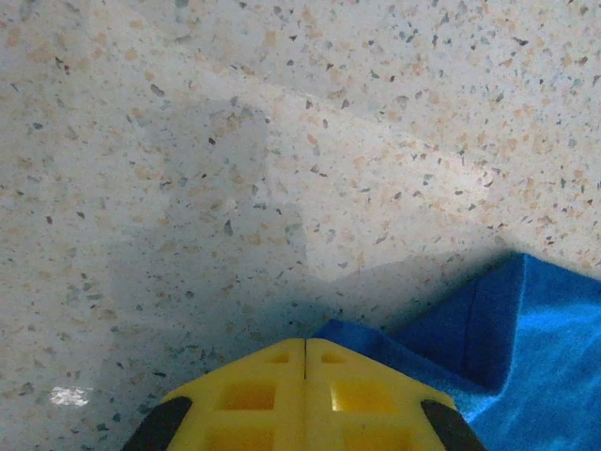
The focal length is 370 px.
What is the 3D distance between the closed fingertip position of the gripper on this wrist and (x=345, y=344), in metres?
0.016

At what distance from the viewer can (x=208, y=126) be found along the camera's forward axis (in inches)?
3.63

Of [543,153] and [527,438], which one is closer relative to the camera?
[543,153]

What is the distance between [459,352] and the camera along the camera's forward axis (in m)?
0.112

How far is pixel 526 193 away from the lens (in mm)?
119

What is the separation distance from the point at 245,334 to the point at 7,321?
0.197 feet

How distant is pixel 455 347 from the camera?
0.370ft

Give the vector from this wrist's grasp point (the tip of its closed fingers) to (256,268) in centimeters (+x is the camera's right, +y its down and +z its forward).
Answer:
(-1.4, -2.2, 1.0)

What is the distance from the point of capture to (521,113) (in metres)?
0.112

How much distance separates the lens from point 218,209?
9.7 centimetres

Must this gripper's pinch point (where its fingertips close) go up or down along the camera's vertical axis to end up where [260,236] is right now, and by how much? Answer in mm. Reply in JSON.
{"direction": "up", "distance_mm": 31}

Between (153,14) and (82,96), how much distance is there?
2.5 cm

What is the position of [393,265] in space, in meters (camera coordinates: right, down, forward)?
(0.029, 0.012, 0.113)

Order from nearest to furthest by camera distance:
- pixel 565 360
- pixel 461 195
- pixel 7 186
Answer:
pixel 7 186 < pixel 461 195 < pixel 565 360

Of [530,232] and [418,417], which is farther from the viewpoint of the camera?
[530,232]

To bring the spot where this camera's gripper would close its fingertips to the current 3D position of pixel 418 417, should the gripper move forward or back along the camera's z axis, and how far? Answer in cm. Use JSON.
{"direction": "back", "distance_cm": 3.6}

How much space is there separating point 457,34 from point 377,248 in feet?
0.214

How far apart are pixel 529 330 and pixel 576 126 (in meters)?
0.071

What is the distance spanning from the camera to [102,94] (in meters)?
0.085

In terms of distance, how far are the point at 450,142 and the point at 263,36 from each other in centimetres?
6.1

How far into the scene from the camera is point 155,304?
0.098 metres

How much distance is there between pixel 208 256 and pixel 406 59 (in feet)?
0.252

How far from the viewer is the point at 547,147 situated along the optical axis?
117 millimetres

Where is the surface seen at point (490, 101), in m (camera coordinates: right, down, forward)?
(0.057, -0.037, 0.109)

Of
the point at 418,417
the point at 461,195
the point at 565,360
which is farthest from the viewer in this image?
the point at 565,360

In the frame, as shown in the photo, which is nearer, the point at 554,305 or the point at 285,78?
the point at 285,78

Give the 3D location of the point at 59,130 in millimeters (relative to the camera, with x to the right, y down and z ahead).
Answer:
(-56, -22, 85)
